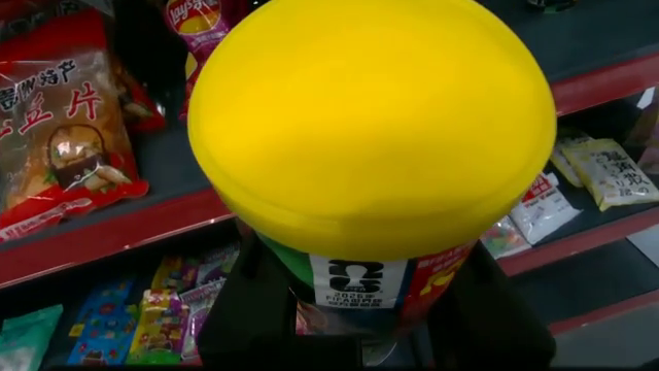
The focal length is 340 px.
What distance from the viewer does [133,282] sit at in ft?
2.596

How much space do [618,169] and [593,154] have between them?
6.0 cm

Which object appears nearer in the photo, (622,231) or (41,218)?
(41,218)

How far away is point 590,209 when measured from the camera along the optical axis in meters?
0.704

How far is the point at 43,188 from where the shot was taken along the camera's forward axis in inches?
14.00

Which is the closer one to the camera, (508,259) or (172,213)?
(172,213)

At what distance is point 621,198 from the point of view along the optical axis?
2.279 feet

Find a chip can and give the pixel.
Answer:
(372, 123)

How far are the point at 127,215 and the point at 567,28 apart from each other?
58.1 cm

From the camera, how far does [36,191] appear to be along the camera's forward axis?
0.356 metres

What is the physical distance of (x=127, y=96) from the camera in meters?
0.456

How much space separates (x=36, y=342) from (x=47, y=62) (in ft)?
2.140

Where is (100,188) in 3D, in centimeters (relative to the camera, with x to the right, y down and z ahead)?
(-24.7, 0.0, 35.7)

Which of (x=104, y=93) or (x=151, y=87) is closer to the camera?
(x=104, y=93)

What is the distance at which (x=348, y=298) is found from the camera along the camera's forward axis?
0.068m

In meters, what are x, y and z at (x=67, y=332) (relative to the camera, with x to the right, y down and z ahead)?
(-0.585, 0.321, 0.735)

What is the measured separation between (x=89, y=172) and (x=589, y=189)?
35.91 inches

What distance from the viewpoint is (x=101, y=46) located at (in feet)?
1.377
